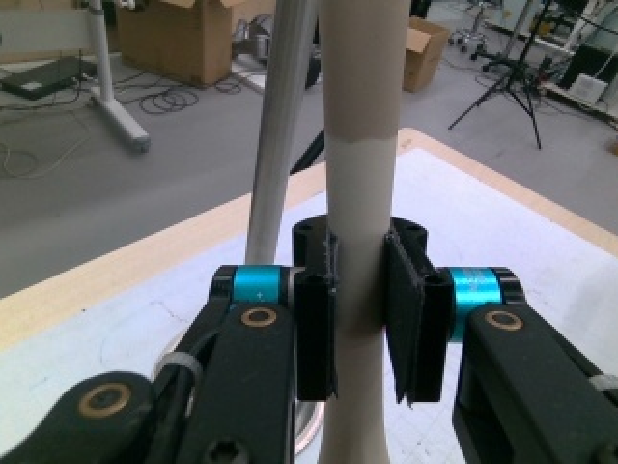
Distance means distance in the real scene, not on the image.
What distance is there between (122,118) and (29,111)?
1.370 feet

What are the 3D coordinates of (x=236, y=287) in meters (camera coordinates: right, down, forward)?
(-0.015, 0.011, 0.085)

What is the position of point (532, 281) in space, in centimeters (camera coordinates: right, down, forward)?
(28.5, 6.3, 52.9)

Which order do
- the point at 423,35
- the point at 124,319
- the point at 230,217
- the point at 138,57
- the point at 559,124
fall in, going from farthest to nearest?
the point at 559,124 > the point at 423,35 > the point at 138,57 > the point at 230,217 > the point at 124,319

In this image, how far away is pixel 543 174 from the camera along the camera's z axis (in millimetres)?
2304

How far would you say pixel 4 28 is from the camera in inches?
58.86

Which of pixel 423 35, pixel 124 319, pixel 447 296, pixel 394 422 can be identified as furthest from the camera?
pixel 423 35

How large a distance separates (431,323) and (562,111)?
3798 mm

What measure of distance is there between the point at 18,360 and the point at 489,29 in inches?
209.13

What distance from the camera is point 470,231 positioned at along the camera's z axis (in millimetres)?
588

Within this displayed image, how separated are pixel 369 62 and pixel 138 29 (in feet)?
8.310

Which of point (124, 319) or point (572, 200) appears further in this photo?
point (572, 200)

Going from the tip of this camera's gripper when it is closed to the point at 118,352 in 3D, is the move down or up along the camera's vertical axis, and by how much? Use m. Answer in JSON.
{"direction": "down", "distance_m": 0.096}

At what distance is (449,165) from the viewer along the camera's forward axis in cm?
72.9

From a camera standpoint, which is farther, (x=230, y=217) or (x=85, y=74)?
(x=85, y=74)

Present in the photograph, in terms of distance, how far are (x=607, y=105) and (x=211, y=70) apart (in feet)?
10.096

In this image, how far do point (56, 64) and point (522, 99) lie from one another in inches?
113.28

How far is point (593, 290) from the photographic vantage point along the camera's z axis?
0.537 metres

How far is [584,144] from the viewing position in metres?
2.775

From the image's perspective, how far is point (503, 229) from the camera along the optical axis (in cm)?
60.6

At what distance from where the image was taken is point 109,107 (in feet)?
5.928

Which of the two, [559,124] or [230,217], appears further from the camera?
[559,124]

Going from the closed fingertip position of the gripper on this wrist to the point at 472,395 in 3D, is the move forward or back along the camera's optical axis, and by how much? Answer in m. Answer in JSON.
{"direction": "back", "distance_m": 0.041}

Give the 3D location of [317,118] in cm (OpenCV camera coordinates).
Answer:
(4.9, -61.7, 229.1)

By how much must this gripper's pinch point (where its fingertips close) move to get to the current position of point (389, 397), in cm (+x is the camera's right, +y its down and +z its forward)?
(6.1, 14.1, 26.1)

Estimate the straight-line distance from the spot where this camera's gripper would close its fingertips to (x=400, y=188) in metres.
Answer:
0.549

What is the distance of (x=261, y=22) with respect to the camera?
2.518m
